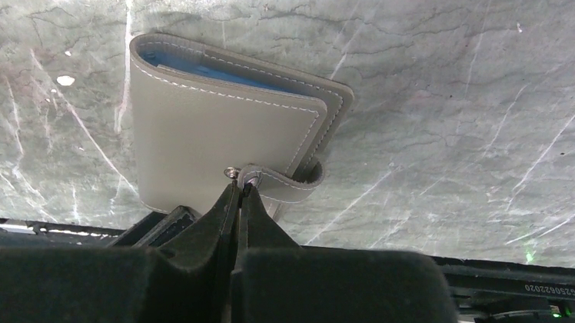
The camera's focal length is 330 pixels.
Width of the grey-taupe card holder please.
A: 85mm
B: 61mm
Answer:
A
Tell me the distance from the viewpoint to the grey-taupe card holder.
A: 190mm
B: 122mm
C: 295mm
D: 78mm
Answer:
B
